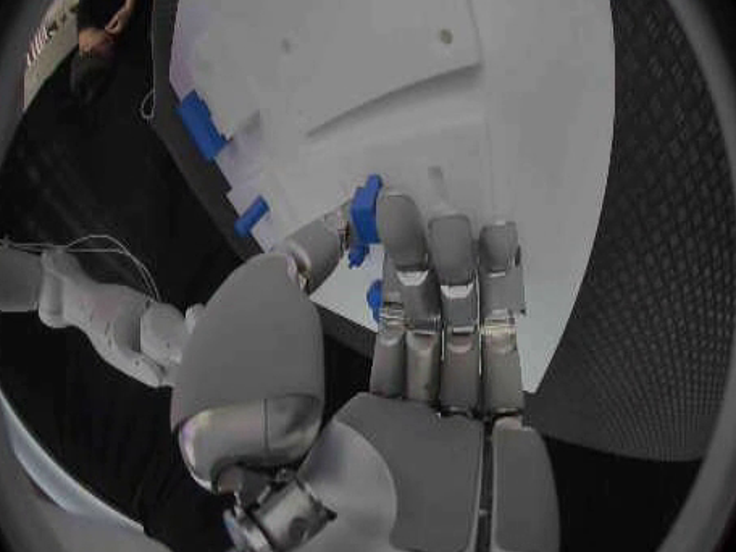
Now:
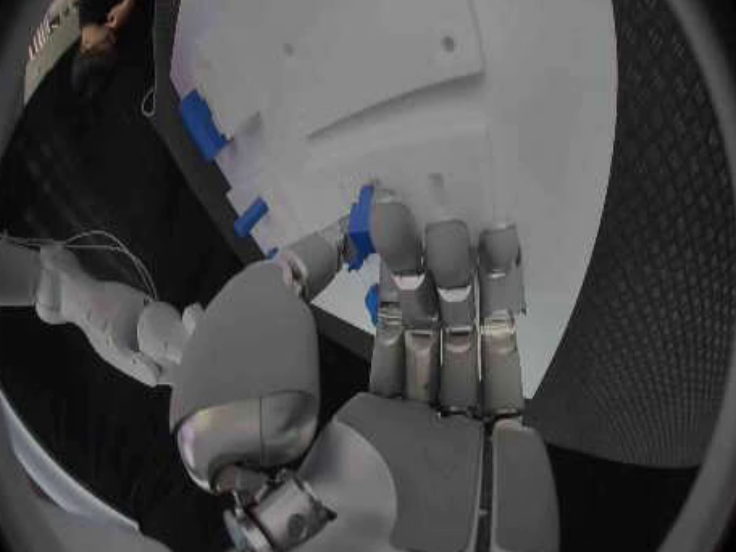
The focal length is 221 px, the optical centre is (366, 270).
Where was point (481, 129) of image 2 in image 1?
[480, 122]
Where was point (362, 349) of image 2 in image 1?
[363, 347]
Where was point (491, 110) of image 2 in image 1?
[490, 103]
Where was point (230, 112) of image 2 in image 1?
[229, 111]
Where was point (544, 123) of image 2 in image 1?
[544, 115]
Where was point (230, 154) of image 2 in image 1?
[229, 153]
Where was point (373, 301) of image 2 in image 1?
[375, 297]
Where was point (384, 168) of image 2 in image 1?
[384, 164]
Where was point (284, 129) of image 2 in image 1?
[284, 127]
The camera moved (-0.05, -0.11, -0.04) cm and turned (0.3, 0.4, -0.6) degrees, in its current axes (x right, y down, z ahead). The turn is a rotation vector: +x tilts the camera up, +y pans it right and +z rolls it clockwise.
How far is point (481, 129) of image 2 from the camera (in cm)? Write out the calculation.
Same point in image 1: (480, 122)
Lens distortion: too large to triangulate
Estimated depth ≈ 7.2 cm
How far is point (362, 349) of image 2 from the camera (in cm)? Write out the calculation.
Same point in image 1: (363, 347)
Lens distortion: too large to triangulate
Estimated depth ≈ 41.1 cm
